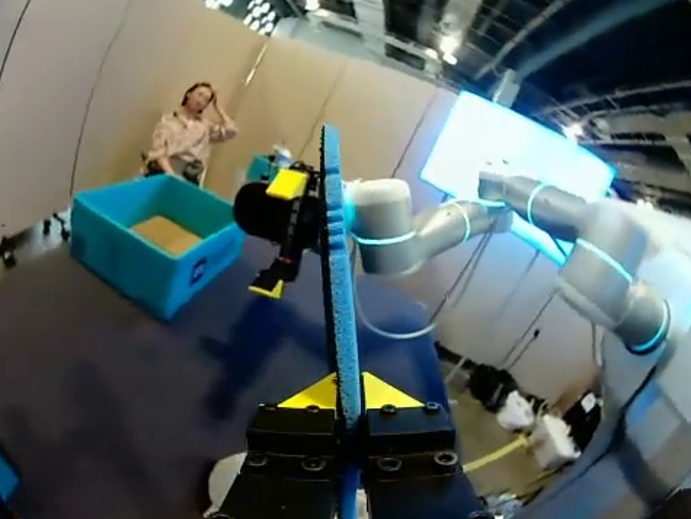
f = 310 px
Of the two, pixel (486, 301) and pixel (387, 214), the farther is pixel (486, 301).
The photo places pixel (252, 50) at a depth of 2.33 m.
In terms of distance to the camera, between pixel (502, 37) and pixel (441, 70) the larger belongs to pixel (441, 70).
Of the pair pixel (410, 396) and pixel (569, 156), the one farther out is pixel (569, 156).
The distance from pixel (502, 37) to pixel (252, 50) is 4.16 m.
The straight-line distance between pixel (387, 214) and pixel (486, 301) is 2.06 m.
